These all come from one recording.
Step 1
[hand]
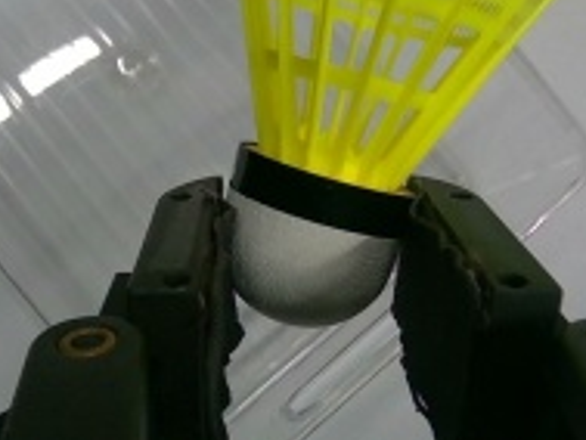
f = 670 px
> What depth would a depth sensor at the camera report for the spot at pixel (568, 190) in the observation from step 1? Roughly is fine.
~0.28 m
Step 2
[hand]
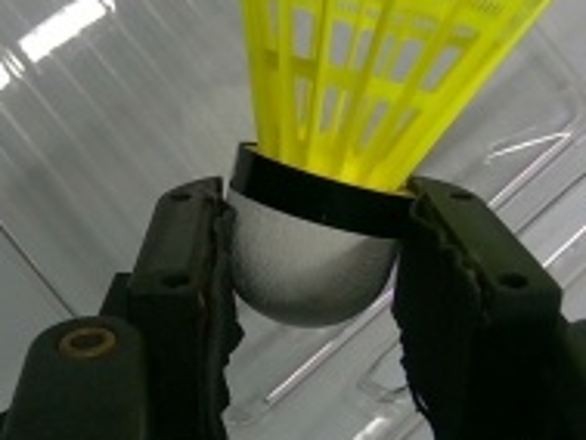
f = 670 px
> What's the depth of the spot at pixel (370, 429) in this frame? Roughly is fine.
~0.20 m
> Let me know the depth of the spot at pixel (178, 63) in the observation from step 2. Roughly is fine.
~0.19 m
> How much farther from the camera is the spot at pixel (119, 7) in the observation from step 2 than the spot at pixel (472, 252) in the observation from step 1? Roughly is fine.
0.10 m
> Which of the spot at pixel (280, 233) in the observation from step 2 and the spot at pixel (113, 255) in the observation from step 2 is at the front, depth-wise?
The spot at pixel (280, 233) in the observation from step 2
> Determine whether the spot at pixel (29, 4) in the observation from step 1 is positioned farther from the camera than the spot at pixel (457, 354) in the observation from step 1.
Yes
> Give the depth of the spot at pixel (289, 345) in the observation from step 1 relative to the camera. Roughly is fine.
~0.26 m
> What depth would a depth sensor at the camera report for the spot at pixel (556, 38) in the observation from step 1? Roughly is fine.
~0.29 m
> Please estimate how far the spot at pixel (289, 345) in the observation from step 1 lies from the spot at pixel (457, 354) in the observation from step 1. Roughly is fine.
~0.18 m
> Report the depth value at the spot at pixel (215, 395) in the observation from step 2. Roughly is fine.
~0.08 m
